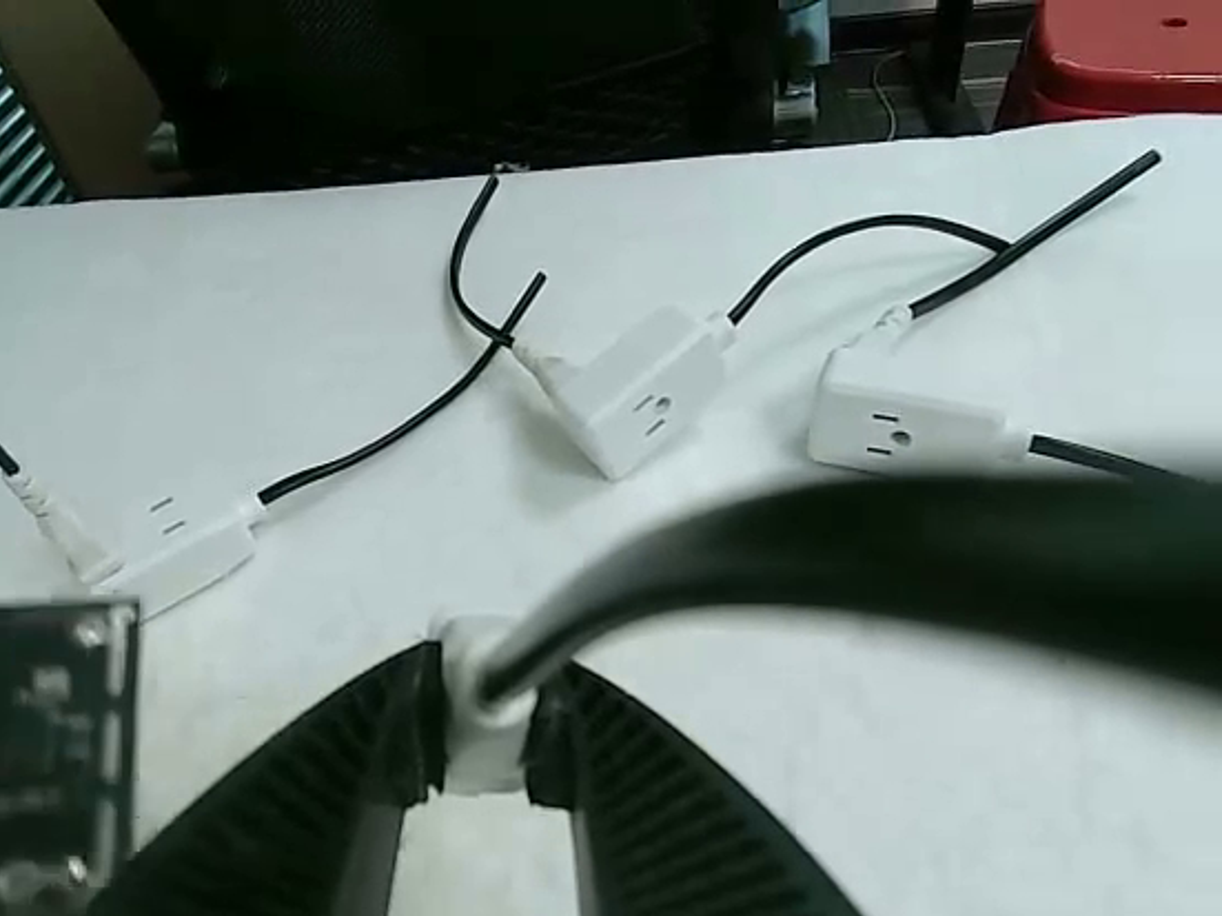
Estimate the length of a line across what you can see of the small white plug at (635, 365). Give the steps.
Real size ≈ 4.9 cm
Opposite edges: (560, 417), (703, 319)
Size in pixels = √((703 - 560)² + (417 - 319)²) = 173 px
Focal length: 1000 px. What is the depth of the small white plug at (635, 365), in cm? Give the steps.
Depth = focal length · real size / size in pixels = 1000 · 4.9 / 173 = 28.3 cm
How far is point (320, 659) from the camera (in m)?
0.27
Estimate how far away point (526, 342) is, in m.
0.33
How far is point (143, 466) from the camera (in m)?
0.33
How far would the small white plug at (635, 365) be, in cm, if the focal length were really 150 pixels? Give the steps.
Depth = focal length · real size / size in pixels = 150 · 4.9 / 173 = 4.2 cm
